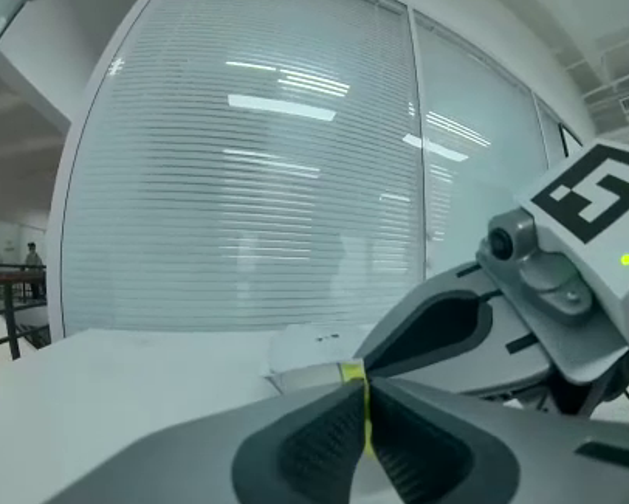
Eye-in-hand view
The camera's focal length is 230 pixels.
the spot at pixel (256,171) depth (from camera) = 623 millimeters.
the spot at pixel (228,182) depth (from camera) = 604 millimeters.
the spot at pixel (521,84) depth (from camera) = 966 millimeters.
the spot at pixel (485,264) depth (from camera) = 120 millimeters.
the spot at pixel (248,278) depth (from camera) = 603 millimeters.
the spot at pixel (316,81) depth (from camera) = 677 millimeters.
